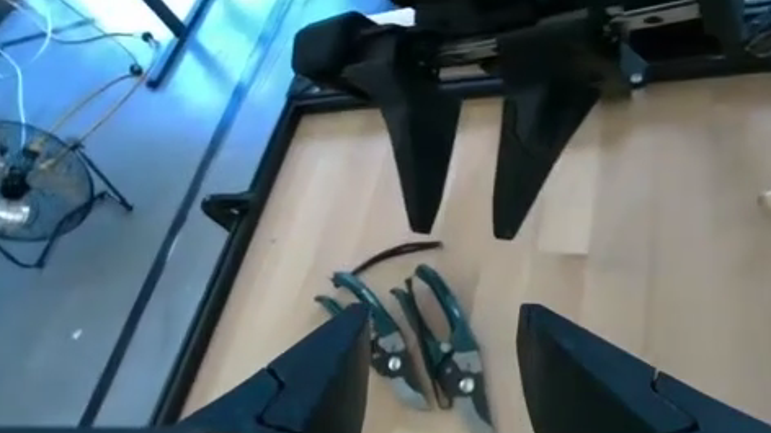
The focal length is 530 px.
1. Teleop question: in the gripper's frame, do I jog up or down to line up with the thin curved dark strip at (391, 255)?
Down
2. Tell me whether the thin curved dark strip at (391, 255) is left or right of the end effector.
Left
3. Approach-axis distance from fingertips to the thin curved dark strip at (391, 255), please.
40.0 centimeters
